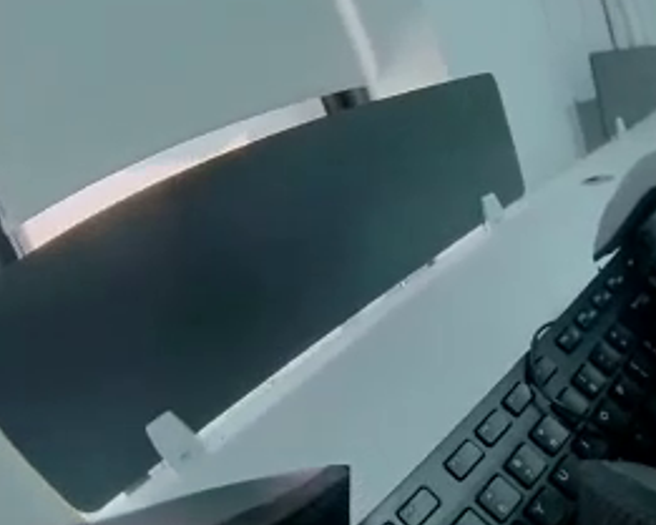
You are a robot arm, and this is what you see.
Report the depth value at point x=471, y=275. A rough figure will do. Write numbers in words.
forty-six centimetres

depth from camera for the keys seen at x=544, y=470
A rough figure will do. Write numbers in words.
fourteen centimetres

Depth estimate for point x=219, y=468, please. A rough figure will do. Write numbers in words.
thirty-five centimetres

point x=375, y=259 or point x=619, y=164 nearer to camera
point x=375, y=259

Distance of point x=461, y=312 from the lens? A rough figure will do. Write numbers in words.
thirty-nine centimetres

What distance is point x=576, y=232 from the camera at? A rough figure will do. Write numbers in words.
forty-three centimetres

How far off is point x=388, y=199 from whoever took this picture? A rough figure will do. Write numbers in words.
forty-nine centimetres

